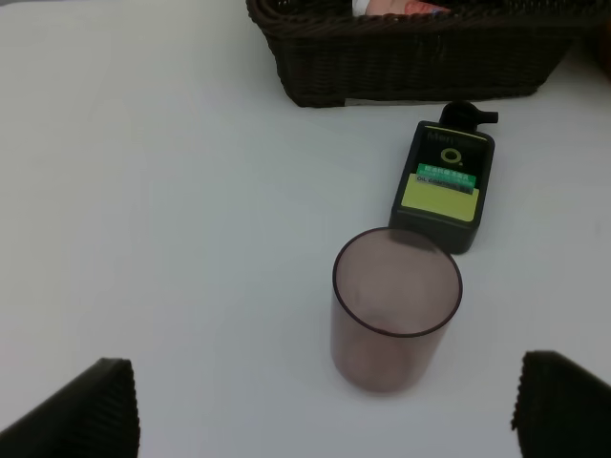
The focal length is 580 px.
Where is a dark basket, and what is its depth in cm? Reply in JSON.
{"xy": [489, 48], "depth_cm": 48.4}
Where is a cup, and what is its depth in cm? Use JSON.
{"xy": [397, 283], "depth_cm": 36.1}
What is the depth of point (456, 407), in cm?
37.4
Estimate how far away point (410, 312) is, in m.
0.37
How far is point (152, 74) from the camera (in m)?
0.56
